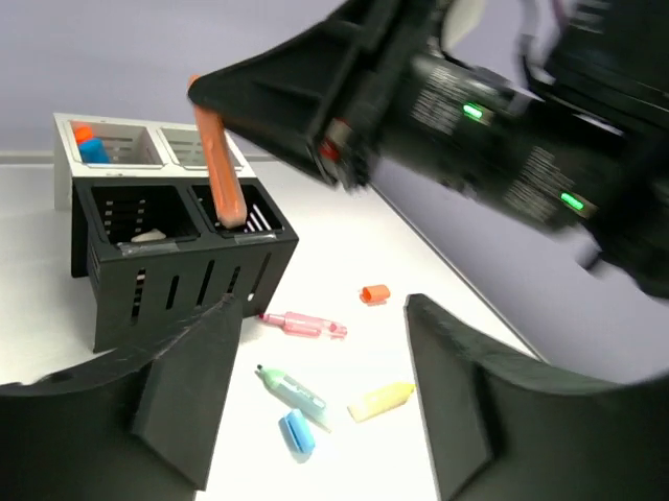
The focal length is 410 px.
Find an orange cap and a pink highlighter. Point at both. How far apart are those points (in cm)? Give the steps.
Orange cap: pixel (372, 294), depth ≈ 59.1 cm
Pink highlighter: pixel (296, 324), depth ≈ 50.4 cm
Gap in the image plane ≈ 10.5 cm
Depth gap = 59.1 − 50.4 = 8.7 cm
Distance = √(gap in the image plane² + depth gap²) = √(10.5² + 8.7²) = 13.6 cm
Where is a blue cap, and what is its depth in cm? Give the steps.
Pixel: (296, 425)
Edges: (288, 412), (309, 452)
Span in the image = √((309 − 288)² + (452 − 412)²) = 45 px
True span ≈ 4.2 cm
Distance = focal length × true span / span in the image = 410 × 4.2 / 45 = 38.3 cm
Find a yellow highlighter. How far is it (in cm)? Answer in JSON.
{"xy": [393, 396], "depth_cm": 48.3}
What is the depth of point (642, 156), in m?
0.172
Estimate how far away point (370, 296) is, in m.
0.591
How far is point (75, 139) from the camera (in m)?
0.408
